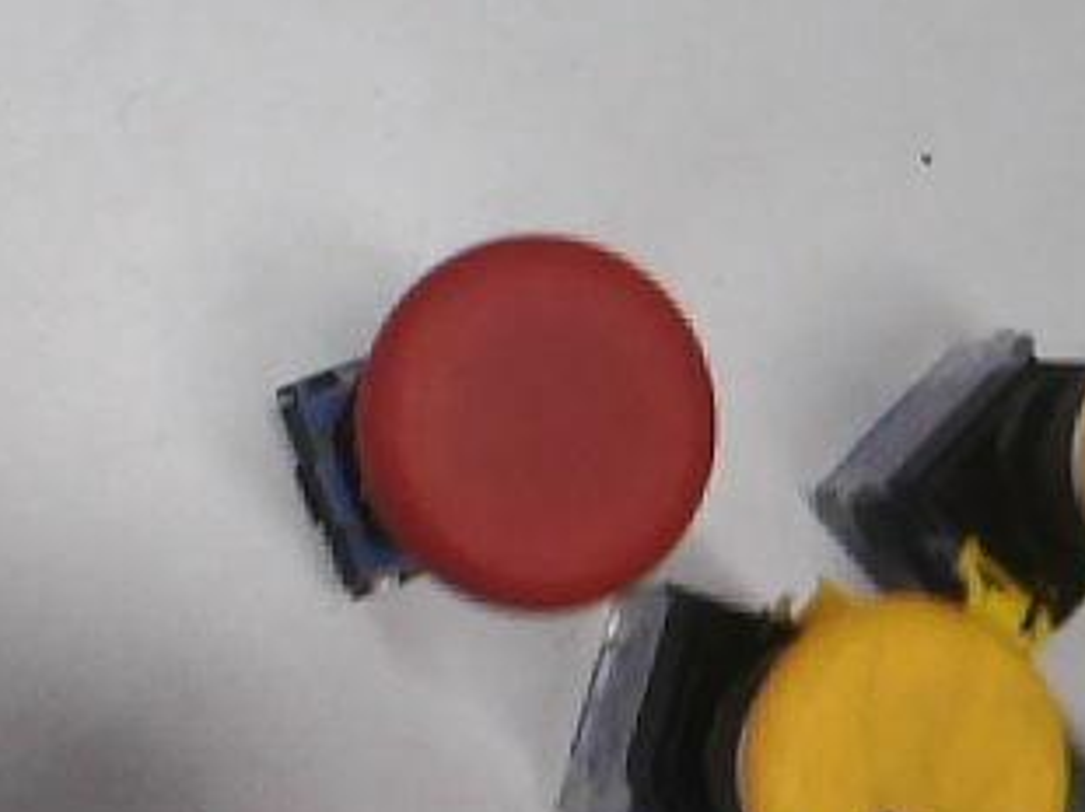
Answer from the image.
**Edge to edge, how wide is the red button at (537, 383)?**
3.7 cm

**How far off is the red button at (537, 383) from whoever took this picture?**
17.7 cm

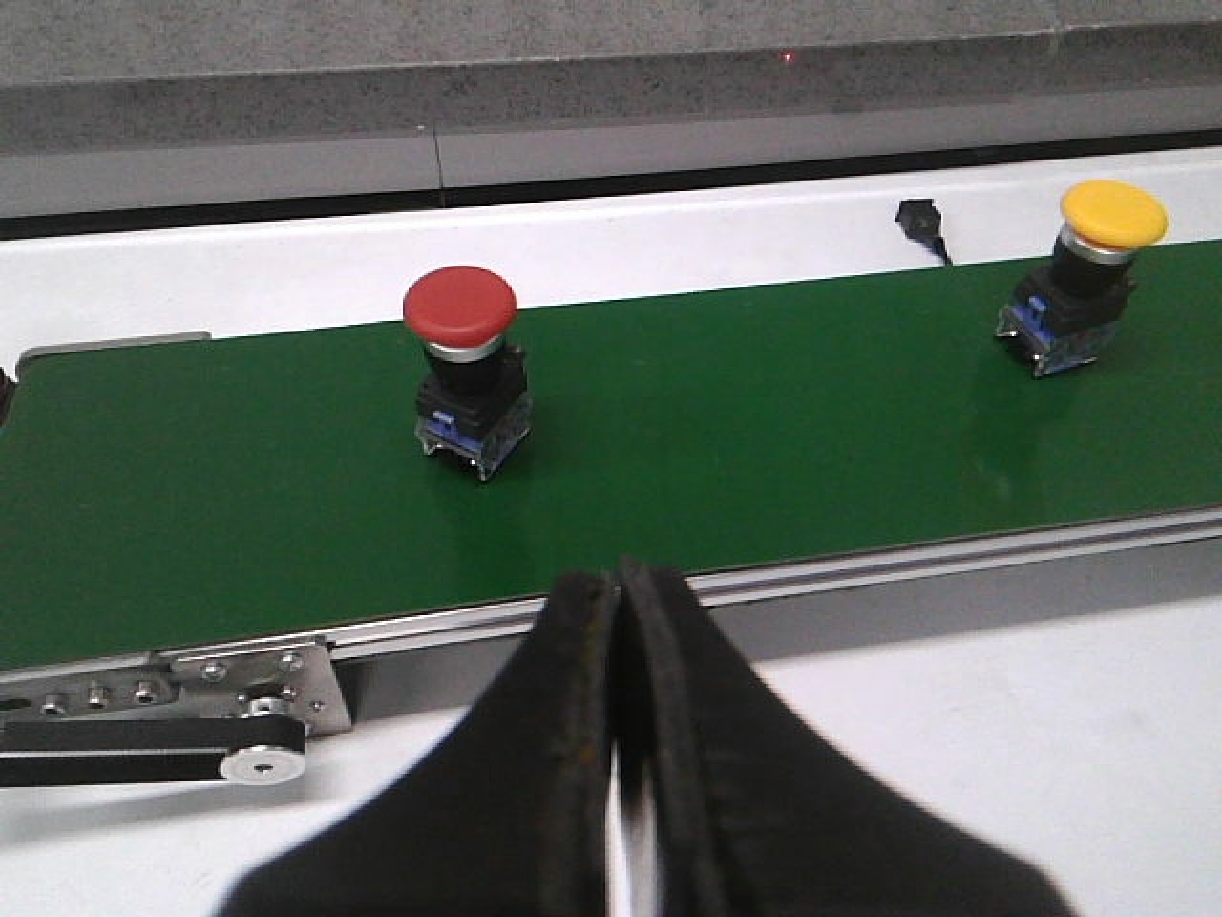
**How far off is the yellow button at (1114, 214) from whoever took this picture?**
34.0 cm

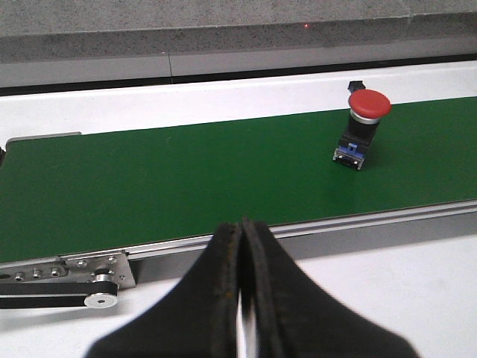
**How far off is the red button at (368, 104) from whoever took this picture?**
31.9 cm

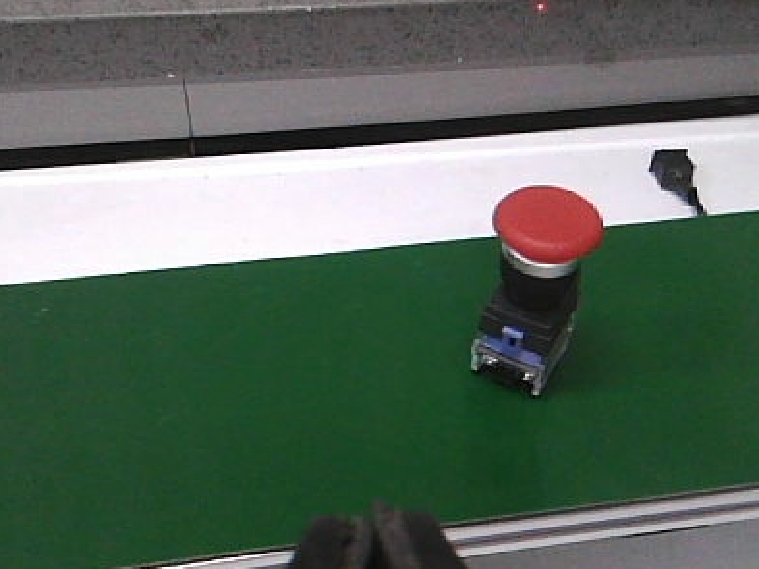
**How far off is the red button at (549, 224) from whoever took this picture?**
31.2 cm

